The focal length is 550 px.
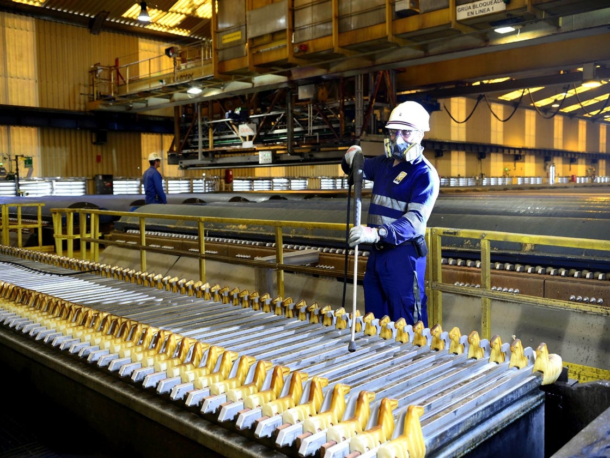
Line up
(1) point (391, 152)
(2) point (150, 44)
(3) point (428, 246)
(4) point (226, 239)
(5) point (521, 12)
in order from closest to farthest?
1. (1) point (391, 152)
2. (3) point (428, 246)
3. (5) point (521, 12)
4. (4) point (226, 239)
5. (2) point (150, 44)

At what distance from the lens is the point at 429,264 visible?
399 centimetres

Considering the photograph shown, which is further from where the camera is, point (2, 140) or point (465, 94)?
point (2, 140)

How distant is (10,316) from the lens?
2.99m

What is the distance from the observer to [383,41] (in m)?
7.51

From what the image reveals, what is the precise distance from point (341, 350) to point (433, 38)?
20.0 feet

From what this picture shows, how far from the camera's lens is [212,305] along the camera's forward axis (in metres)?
2.91

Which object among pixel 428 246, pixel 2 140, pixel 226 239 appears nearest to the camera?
pixel 428 246

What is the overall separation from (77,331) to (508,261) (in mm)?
3711

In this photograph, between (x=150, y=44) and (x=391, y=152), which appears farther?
(x=150, y=44)

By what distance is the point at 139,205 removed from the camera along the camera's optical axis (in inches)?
471

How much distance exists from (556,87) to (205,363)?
25651mm

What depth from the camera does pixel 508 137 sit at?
28121 millimetres

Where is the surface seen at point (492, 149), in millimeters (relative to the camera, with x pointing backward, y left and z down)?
(-26768, -9182, -3877)

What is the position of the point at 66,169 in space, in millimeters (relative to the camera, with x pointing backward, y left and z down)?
(-21575, 9450, -2343)

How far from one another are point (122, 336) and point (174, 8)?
22457mm

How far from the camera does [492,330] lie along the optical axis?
4487mm

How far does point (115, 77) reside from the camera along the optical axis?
73.8 feet

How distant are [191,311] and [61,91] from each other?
849 inches

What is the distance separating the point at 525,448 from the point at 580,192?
12.8 m

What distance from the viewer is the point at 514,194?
12.1m

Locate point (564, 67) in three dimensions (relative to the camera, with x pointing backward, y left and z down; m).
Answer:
(-7.92, -3.75, -2.34)

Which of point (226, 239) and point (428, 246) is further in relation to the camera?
point (226, 239)
